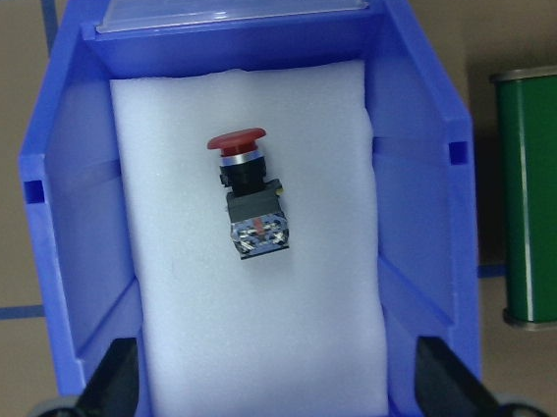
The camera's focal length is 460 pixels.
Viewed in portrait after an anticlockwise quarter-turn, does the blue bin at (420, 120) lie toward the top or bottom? top
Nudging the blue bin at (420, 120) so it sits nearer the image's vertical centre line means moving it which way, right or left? left
